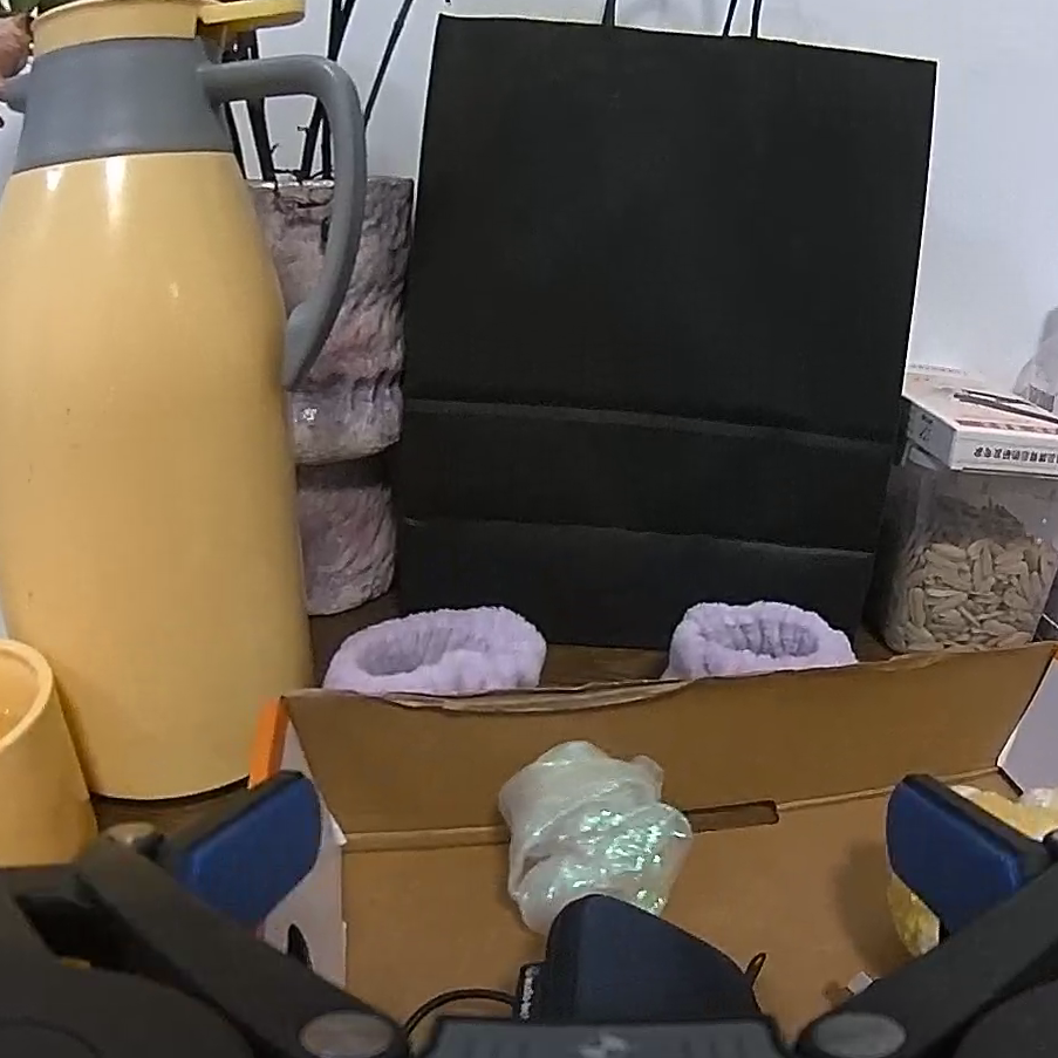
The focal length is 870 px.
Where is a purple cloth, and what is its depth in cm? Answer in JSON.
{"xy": [451, 652], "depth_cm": 34.1}
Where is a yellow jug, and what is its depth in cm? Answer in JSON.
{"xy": [132, 345], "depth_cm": 25.8}
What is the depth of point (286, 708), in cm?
27.6
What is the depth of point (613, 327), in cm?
42.1
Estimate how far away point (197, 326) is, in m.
0.273
